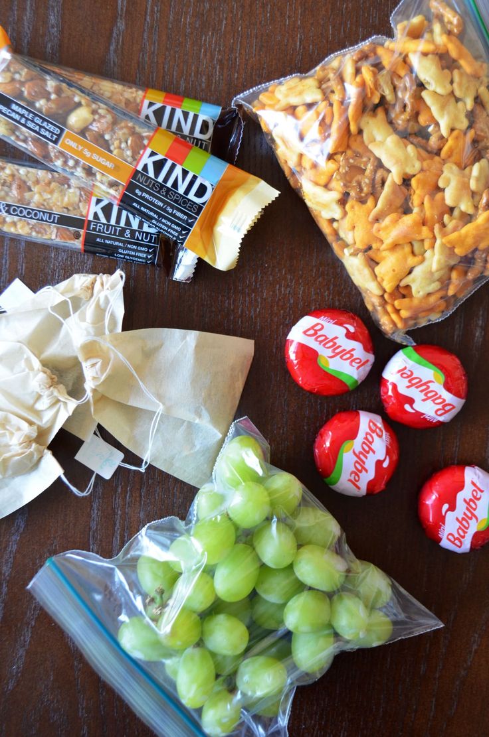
The real-world length of the green grape at x=236, y=573 comes to approximately 24 mm.
The z-distance from the camera to the small paper tag at x=99, y=456 is 329 mm.
The small paper tag at x=99, y=456 has a width of 20 mm.
The real-world width of the red wax cheese wrapper at x=329, y=351 is close to 41 mm.
Between the green grape at x=236, y=573 and the red wax cheese wrapper at x=329, y=351, the object deeper in the scene is the red wax cheese wrapper.
